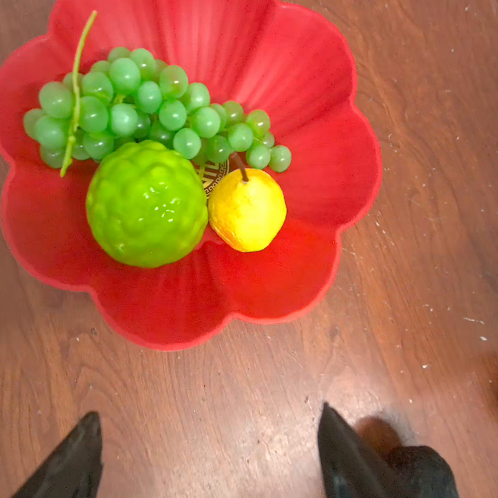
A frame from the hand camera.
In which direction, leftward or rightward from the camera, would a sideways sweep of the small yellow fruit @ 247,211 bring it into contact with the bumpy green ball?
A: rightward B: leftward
B
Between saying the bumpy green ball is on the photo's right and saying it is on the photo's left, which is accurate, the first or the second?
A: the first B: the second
B
